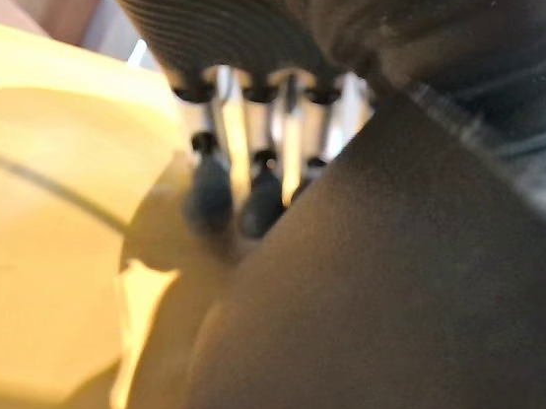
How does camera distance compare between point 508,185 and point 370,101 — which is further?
point 370,101

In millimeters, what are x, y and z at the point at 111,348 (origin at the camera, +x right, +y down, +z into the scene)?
(-42, 38, 78)

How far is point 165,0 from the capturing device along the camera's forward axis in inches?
2.86

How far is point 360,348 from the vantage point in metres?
0.033

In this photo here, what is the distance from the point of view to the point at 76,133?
115mm

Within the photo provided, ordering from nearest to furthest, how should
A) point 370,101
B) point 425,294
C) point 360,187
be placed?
point 425,294
point 360,187
point 370,101

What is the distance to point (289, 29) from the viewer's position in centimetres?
7.9

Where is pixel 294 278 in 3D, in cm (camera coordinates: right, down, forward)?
(0.5, 1.6, 6.5)

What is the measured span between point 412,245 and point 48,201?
0.103 metres

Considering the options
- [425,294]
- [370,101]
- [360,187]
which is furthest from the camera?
[370,101]

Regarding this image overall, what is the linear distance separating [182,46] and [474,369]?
0.296 feet

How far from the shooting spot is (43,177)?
0.098 m

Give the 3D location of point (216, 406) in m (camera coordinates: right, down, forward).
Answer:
(-0.009, 0.031, 0.044)

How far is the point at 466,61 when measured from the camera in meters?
0.052

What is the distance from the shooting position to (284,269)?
67 millimetres

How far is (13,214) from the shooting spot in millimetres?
87

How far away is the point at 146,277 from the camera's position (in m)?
0.091

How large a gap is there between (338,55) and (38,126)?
0.337 ft

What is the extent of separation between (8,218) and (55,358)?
4.2 centimetres

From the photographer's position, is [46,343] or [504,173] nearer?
[504,173]
